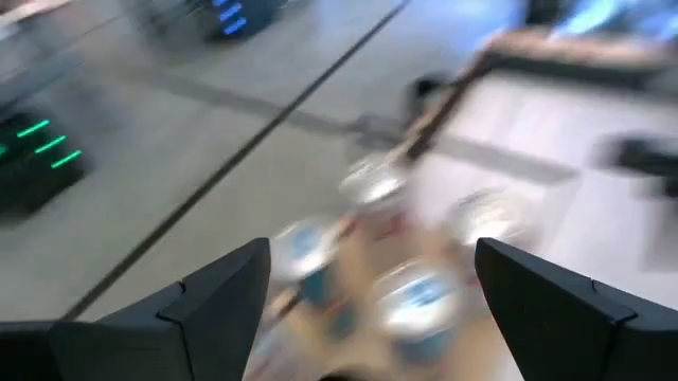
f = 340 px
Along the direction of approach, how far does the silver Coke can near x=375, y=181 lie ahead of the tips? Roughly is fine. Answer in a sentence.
The approach-axis offset between the TCP and the silver Coke can near x=375, y=181 is 0.19m.
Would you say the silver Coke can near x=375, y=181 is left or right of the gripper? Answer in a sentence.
Relative to my fingers, the silver Coke can near x=375, y=181 is on my right.
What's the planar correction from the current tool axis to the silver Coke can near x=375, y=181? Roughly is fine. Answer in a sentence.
The in-plane displacement from the gripper axis to the silver Coke can near x=375, y=181 amounts to 0.02m right and 0.04m down.
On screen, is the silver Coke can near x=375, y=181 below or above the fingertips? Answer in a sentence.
The silver Coke can near x=375, y=181 appears above the fingertips in the photo.
